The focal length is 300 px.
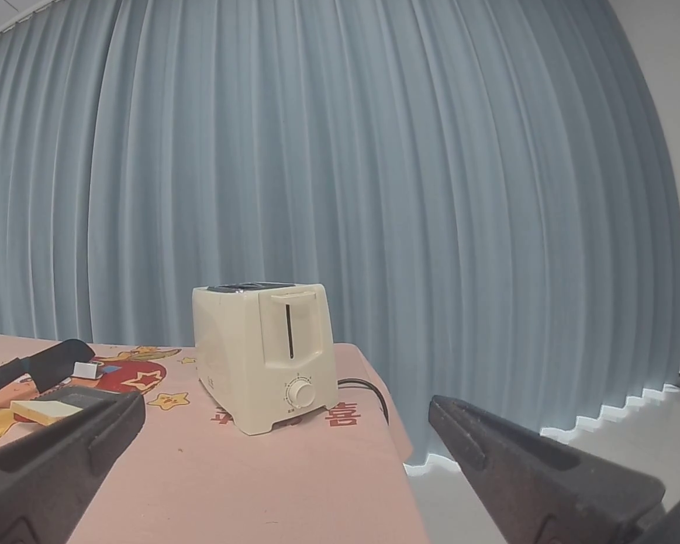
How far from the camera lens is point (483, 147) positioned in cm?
120.0

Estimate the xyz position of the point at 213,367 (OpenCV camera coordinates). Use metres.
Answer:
(-0.166, 0.131, 0.376)

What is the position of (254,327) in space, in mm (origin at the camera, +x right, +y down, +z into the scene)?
(-90, 60, 315)

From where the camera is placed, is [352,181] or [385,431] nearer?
[385,431]

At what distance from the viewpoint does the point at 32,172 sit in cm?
103.3

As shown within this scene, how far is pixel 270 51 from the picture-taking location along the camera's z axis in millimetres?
1137

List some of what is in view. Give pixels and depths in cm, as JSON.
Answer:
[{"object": "toaster", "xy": [267, 351], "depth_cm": 32.6}]

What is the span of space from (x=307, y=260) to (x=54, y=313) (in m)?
1.260

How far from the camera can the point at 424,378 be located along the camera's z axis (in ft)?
4.066

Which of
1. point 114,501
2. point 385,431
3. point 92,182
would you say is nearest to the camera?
point 114,501

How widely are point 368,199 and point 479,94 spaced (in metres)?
0.724

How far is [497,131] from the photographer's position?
47.15 inches

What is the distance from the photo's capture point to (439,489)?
43.85 inches

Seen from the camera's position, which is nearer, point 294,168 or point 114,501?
point 114,501

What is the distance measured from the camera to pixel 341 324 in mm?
1199

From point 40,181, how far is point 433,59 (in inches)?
80.11

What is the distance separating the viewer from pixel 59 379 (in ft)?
1.221

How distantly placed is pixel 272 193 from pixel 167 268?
1.772 feet
